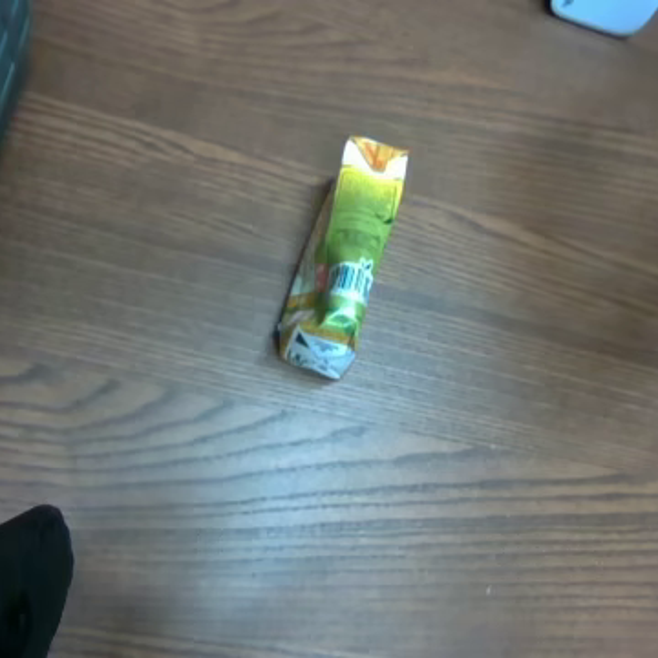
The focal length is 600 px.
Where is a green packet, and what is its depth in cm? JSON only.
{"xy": [322, 317], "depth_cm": 30.9}
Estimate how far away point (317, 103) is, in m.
0.407
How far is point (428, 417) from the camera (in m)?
0.362
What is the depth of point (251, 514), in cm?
31.9
